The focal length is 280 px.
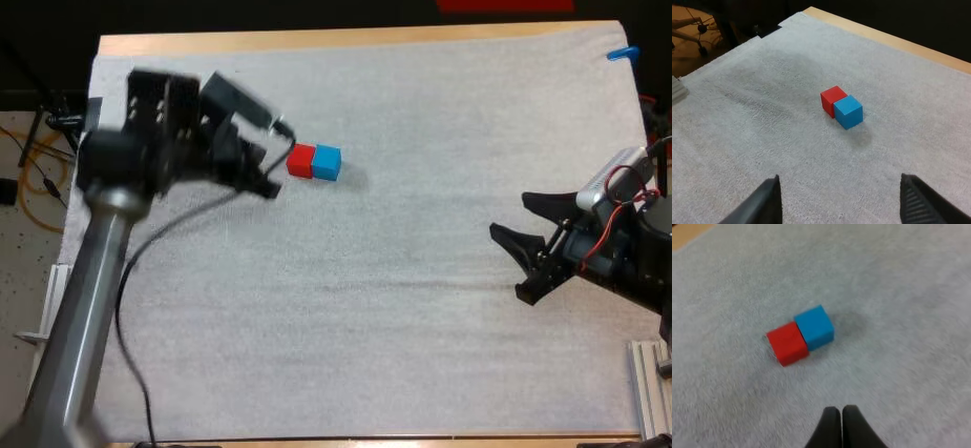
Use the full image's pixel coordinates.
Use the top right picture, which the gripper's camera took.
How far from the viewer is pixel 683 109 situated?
62.0 cm

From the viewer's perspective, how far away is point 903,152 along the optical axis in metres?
0.475

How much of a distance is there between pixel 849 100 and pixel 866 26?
13.07 inches

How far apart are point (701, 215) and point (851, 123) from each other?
287 millimetres

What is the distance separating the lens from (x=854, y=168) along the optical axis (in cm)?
46.6

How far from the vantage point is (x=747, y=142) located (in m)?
0.532

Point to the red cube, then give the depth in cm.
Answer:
[832,100], 52.6 cm

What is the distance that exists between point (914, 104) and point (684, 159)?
44.1 cm

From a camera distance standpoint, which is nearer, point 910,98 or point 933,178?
point 933,178

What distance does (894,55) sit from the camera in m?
0.663

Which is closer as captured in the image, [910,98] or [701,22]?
[910,98]

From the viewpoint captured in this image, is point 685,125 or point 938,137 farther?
point 685,125

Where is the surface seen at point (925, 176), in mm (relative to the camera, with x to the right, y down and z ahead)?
(155, 93, 441)

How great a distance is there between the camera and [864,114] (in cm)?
54.7

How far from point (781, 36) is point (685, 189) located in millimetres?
475

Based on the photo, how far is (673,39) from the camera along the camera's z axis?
2309 mm

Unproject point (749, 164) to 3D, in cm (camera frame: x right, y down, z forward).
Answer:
(-13.2, 8.5, 49.7)

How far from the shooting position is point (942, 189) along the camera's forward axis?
1.389ft
